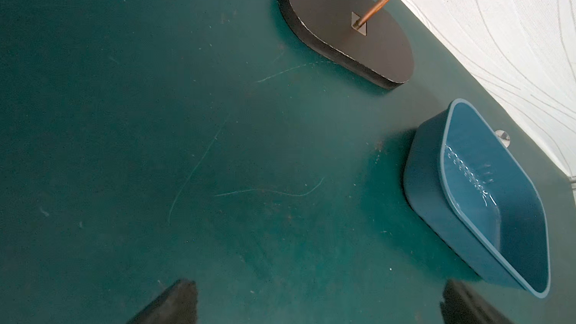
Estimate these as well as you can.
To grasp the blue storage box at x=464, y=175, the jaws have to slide right.
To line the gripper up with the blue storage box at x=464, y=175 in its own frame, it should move 0.220 meters to the right and 0.123 meters down.
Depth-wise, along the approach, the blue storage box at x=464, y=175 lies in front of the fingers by 0.277 meters.
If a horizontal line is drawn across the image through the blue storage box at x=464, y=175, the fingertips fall below it.
